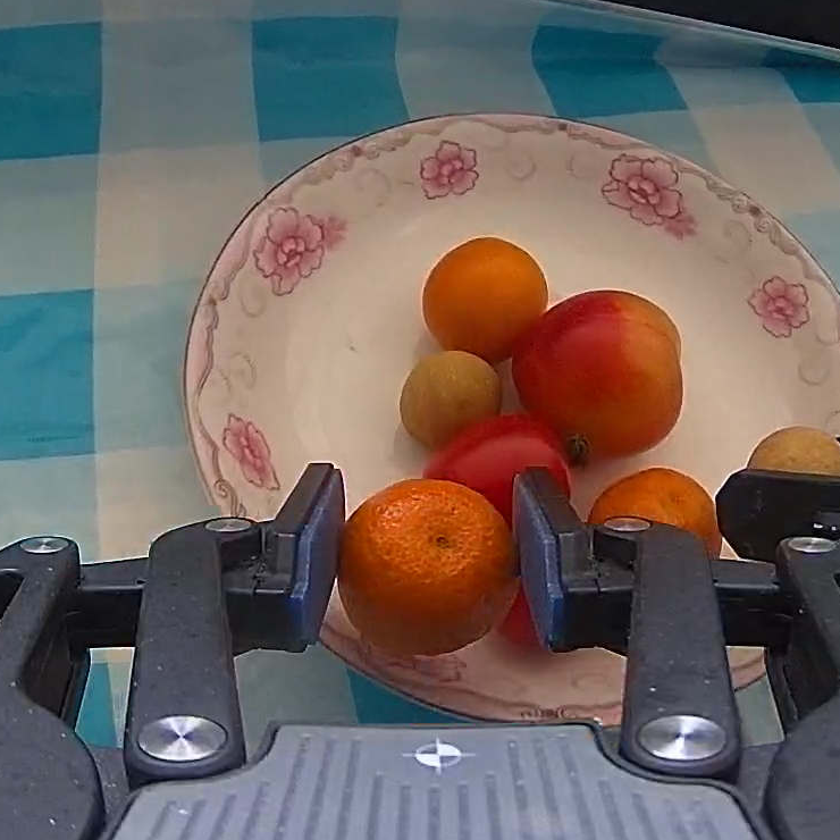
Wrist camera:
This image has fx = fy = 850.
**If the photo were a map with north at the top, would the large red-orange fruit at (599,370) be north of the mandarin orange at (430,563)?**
Yes.

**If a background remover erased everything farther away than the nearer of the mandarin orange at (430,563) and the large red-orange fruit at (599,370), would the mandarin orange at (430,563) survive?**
Yes.

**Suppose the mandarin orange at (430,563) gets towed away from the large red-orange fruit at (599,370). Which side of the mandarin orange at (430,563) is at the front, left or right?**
Left.

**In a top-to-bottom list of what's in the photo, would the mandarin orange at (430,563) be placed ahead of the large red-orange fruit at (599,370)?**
No.

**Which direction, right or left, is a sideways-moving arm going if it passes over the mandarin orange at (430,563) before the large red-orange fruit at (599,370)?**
Right.

